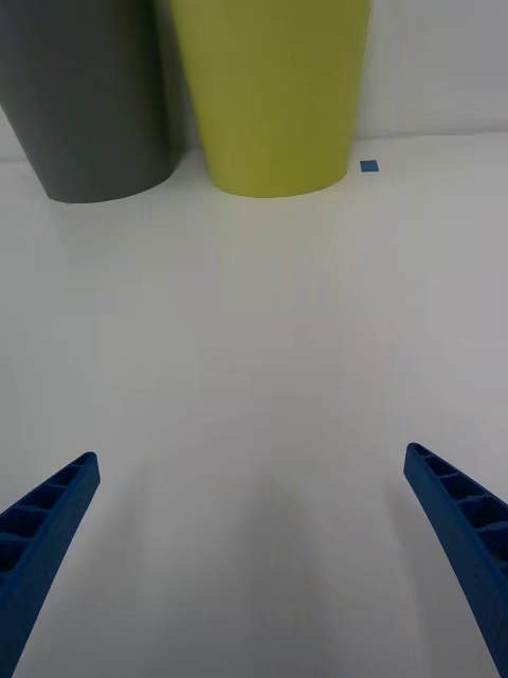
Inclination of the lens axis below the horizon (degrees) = 40
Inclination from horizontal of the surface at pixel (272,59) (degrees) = 80
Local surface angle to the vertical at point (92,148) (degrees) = 6
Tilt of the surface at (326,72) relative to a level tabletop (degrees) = 80
